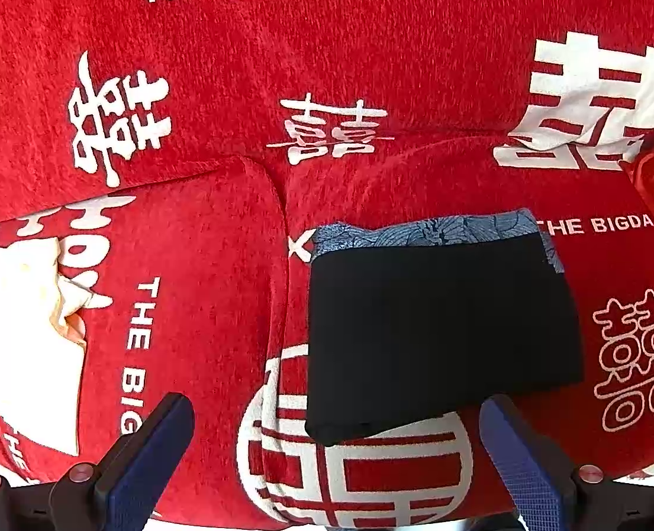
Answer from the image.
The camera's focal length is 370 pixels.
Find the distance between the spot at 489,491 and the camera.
Seen from the camera, the spot at 489,491 lies at a depth of 33.0 centimetres.
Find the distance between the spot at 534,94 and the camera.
Seen from the camera, the spot at 534,94 lies at a depth of 43.2 centimetres.
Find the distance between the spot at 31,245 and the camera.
Seen from the camera, the spot at 31,245 lies at a depth of 51.9 centimetres.
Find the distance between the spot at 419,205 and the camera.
Seen from the camera, the spot at 419,205 lies at a depth of 48.4 centimetres.
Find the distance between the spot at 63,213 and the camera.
Seen from the camera, the spot at 63,213 lies at a depth of 56.7 centimetres.
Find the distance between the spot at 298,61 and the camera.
Seen from the camera, the spot at 298,61 lies at a depth of 43.9 centimetres.
